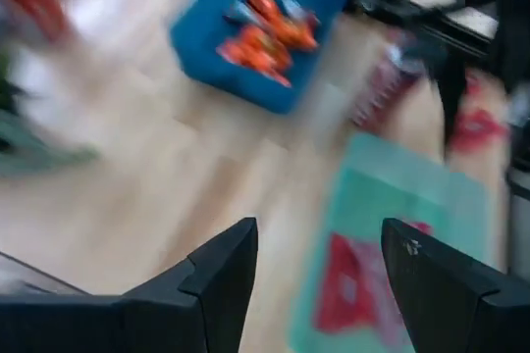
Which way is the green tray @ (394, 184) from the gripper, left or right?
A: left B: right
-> B: right
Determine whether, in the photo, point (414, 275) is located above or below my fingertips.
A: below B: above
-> A: below
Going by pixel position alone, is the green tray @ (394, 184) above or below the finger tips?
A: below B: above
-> B: above
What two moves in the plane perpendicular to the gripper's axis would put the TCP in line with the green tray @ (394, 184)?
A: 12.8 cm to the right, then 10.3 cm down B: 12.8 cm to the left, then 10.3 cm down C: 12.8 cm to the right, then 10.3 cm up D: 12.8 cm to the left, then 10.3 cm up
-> A: 12.8 cm to the right, then 10.3 cm down
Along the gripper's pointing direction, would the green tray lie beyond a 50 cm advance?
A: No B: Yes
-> A: No
